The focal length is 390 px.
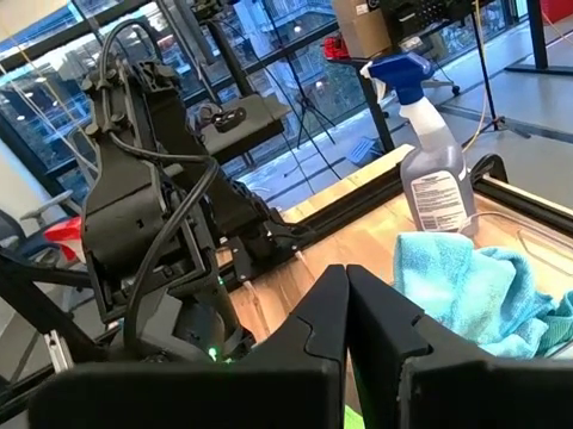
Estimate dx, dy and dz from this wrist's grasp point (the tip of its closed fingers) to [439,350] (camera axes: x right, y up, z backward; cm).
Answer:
(0.6, -0.3, 4.9)

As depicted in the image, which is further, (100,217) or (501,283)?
(501,283)

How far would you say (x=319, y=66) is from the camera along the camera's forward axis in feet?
11.90

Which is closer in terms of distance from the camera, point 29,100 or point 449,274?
point 449,274

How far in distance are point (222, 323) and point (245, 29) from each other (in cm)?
361.6

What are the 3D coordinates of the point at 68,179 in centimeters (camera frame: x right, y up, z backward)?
(-193.1, 31.4, -356.1)

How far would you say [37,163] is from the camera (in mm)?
3470

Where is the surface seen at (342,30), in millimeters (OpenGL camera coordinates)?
(358, 1182, -2449)

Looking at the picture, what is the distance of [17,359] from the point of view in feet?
9.54

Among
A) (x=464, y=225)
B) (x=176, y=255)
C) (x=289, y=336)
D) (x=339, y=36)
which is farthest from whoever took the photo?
(x=339, y=36)

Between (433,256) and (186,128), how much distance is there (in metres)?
0.35

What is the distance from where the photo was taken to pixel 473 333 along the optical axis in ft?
1.01

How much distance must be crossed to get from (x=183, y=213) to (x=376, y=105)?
2731 millimetres

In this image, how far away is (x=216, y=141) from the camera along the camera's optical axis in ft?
3.81

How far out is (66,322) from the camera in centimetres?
68.5

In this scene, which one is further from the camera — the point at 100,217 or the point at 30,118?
the point at 30,118

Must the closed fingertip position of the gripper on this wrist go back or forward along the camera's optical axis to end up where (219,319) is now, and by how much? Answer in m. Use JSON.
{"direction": "forward", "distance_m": 0.167}

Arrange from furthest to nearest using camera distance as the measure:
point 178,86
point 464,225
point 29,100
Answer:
point 29,100 > point 464,225 > point 178,86

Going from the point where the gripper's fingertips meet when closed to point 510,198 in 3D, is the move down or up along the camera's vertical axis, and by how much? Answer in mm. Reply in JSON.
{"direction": "up", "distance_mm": 43}

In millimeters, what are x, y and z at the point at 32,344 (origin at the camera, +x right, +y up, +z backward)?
(-1854, -958, -2945)

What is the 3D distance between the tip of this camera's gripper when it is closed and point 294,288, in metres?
0.55

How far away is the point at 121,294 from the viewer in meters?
0.27

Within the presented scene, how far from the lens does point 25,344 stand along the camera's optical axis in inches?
119.13

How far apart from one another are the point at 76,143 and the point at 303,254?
3.29 meters

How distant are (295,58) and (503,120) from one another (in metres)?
1.92

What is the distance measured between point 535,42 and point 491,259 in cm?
337.0

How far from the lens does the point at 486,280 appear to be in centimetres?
32.4
